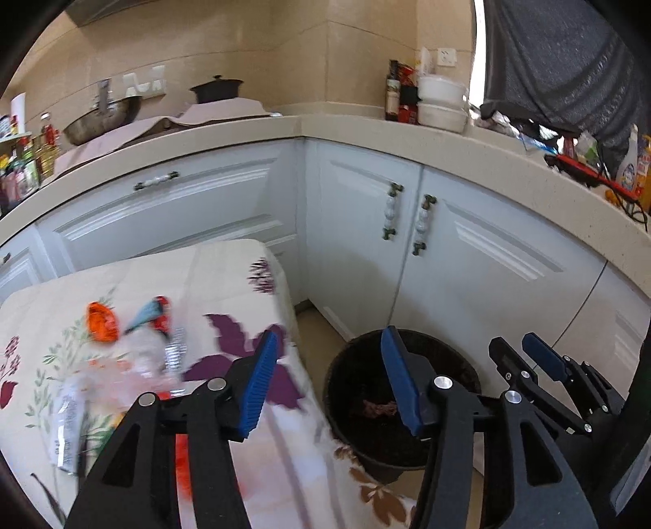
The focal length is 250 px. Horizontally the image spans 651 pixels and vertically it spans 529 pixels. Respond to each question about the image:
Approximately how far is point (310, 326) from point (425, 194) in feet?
2.380

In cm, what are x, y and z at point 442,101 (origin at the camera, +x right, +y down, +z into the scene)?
(36.8, -55.7, 60.3)

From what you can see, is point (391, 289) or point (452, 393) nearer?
point (452, 393)

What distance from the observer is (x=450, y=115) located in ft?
2.051

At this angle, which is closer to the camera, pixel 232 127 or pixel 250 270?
pixel 250 270

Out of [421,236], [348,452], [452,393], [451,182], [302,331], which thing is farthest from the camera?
[302,331]

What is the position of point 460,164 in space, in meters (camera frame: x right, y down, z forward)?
(0.189, -0.156, 0.298)

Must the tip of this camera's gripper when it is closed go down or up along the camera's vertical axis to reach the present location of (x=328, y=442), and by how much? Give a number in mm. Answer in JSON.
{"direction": "down", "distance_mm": 108}

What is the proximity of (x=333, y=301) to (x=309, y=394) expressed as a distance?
637 mm

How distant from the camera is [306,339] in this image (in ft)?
3.038

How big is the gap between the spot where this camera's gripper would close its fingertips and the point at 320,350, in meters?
0.792

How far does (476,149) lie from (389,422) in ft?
1.646

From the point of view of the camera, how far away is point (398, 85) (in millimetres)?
643

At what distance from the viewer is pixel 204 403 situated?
0.065m

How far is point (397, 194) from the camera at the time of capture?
0.451 meters

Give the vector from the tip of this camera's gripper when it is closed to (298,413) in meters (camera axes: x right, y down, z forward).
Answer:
(-0.023, 0.072, 0.038)

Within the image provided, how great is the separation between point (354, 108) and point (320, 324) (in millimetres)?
820

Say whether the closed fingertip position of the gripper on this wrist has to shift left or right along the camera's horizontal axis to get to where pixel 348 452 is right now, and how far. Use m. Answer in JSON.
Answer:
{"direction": "right", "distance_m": 0.022}

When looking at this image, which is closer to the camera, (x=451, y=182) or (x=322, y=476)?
(x=322, y=476)

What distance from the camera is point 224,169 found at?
56.4cm

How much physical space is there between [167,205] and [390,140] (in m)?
0.532

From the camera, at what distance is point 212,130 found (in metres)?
0.471

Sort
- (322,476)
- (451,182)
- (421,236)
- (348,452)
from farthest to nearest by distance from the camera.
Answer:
(421,236)
(451,182)
(348,452)
(322,476)

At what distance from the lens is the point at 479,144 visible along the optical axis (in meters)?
0.258

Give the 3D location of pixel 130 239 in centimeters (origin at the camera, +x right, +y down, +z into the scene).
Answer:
(-50.8, -8.6, 48.6)

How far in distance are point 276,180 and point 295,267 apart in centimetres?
33.7

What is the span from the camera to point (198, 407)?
6.3 cm
